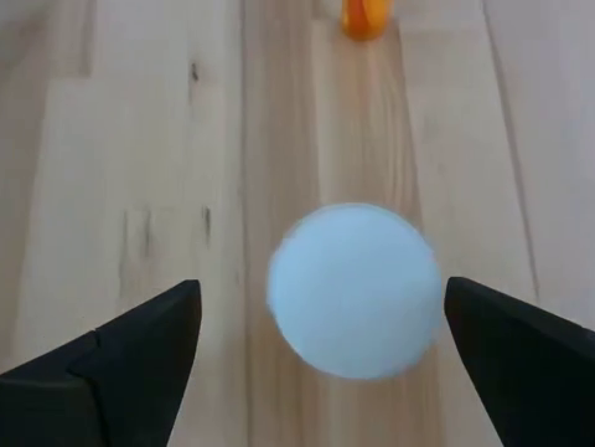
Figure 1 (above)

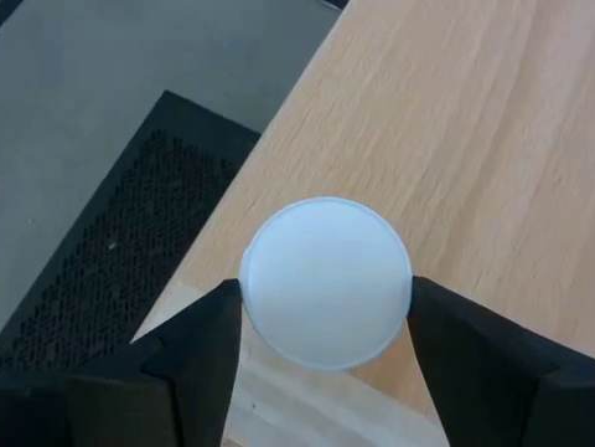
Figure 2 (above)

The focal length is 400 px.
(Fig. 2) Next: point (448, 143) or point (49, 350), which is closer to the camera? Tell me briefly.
Closer: point (448, 143)
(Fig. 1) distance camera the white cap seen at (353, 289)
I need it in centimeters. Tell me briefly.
The camera is 10.4 cm from the white cap seen at (353, 289).
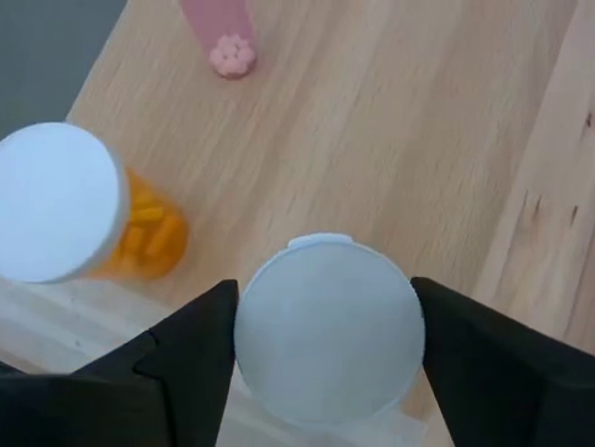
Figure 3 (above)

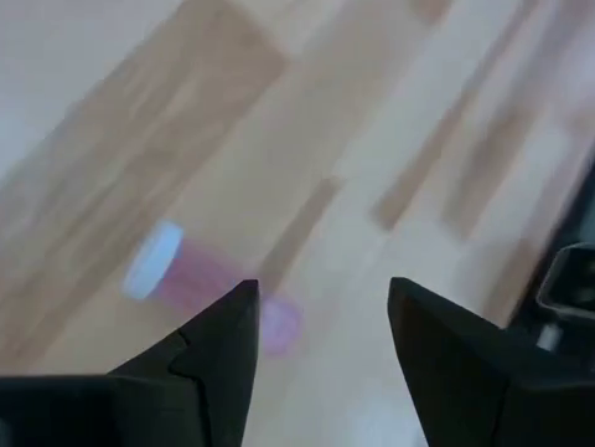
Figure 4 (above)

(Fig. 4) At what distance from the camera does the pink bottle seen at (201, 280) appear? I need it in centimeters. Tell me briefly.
Somewhere near 16.2 cm.
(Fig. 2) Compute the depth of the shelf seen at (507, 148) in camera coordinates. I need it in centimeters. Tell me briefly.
About 19.2 cm.
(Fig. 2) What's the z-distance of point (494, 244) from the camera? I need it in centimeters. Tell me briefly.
The depth is 18.0 cm.
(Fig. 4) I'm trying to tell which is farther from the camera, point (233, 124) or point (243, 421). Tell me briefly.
Looks like point (233, 124).
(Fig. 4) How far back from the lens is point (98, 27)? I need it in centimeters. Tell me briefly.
Maybe 14.6 cm.
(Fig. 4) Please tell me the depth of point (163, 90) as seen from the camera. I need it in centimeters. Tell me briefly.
The depth is 15.6 cm.
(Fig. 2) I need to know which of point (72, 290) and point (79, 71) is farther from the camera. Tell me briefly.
It would be point (79, 71).
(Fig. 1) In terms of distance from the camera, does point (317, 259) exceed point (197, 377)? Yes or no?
no
